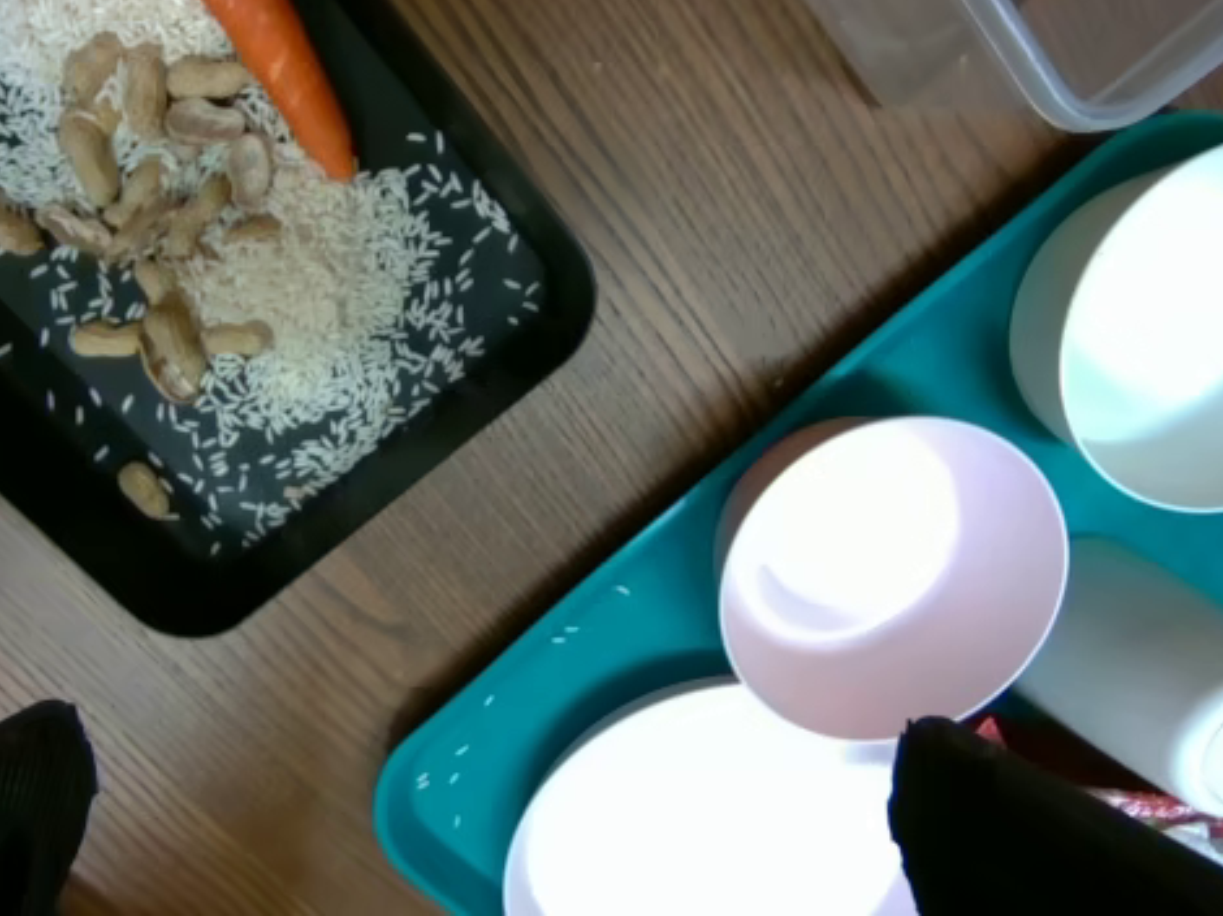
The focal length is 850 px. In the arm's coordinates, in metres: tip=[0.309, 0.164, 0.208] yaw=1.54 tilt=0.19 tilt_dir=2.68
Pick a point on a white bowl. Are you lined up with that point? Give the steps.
White bowl: at (1172, 295)
Where the gripper would land: (442, 378)
Offset right in the image ~ 0.262 m
Offset up in the image ~ 0.032 m
Image right, in the arm's axes = (cos(yaw), sin(yaw)) = (cos(1.54), sin(1.54)) = (0.031, 1.000)
Image up, in the arm's axes = (-sin(yaw), cos(yaw)) = (-1.000, 0.031)
Move = offset right * image right + offset up * image up = 0.262 * (0.031, 1.000) + 0.032 * (-1.000, 0.031) = (-0.024, 0.263) m
Goal = tip + move = (0.309, 0.164) + (-0.024, 0.263) = (0.285, 0.427) m
Distance to move = sqrt((-0.024)**2 + 0.263**2) = 0.264 m
Lined up (within 0.02 m)? 0.264 >= 0.02, so no
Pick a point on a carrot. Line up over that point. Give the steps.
Carrot: at (279, 32)
Where the gripper would land: (442, 378)
Offset right in the image ~ -0.047 m
Offset up in the image ~ 0.108 m
Image right, in the arm's axes = (cos(yaw), sin(yaw)) = (cos(1.54), sin(1.54)) = (0.031, 1.000)
Image up, in the arm's axes = (-sin(yaw), cos(yaw)) = (-1.000, 0.031)
Move = offset right * image right + offset up * image up = -0.047 * (0.031, 1.000) + 0.108 * (-1.000, 0.031) = (-0.109, -0.044) m
Goal = tip + move = (0.309, 0.164) + (-0.109, -0.044) = (0.200, 0.120) m
Distance to move = sqrt((-0.109)**2 + (-0.044)**2) = 0.118 m
Lined up already (within 0.02 m)? 0.118 >= 0.02, so no
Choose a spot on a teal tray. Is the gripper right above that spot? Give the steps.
Teal tray: at (623, 641)
Where the gripper would land: (442, 378)
Offset right in the image ~ 0.071 m
Offset up in the image ~ -0.106 m
Image right, in the arm's axes = (cos(yaw), sin(yaw)) = (cos(1.54), sin(1.54)) = (0.031, 1.000)
Image up, in the arm's axes = (-sin(yaw), cos(yaw)) = (-1.000, 0.031)
Move = offset right * image right + offset up * image up = 0.071 * (0.031, 1.000) + (-0.106) * (-1.000, 0.031) = (0.108, 0.068) m
Goal = tip + move = (0.309, 0.164) + (0.108, 0.068) = (0.417, 0.232) m
Distance to move = sqrt(0.108**2 + 0.068**2) = 0.128 m
Lined up (within 0.02 m)? 0.128 >= 0.02, so no
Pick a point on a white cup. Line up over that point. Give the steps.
White cup: at (1154, 672)
Where the gripper would land: (442, 378)
Offset right in the image ~ 0.233 m
Offset up in the image ~ -0.085 m
Image right, in the arm's axes = (cos(yaw), sin(yaw)) = (cos(1.54), sin(1.54)) = (0.031, 1.000)
Image up, in the arm's axes = (-sin(yaw), cos(yaw)) = (-1.000, 0.031)
Move = offset right * image right + offset up * image up = 0.233 * (0.031, 1.000) + (-0.085) * (-1.000, 0.031) = (0.092, 0.230) m
Goal = tip + move = (0.309, 0.164) + (0.092, 0.230) = (0.401, 0.394) m
Distance to move = sqrt(0.092**2 + 0.230**2) = 0.248 m
Lined up already (within 0.02 m)? 0.248 >= 0.02, so no
